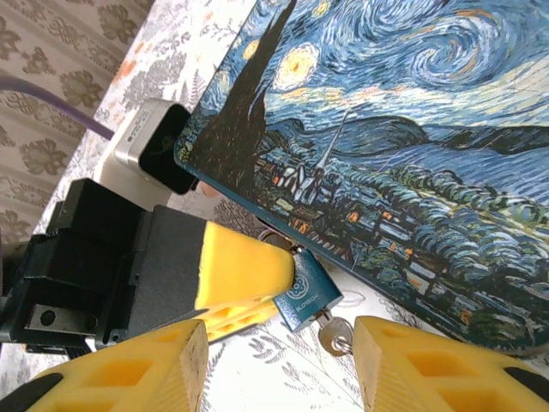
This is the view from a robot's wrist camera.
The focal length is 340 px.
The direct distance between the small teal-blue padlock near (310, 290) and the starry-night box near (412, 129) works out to 7.0 cm.
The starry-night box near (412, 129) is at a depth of 9.4 cm.
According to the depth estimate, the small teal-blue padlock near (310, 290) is 13.0 cm from the camera.
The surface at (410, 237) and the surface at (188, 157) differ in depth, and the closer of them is the surface at (410, 237).
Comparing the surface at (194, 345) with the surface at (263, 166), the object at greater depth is the surface at (263, 166).
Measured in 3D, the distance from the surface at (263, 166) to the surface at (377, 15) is 6.8 cm.
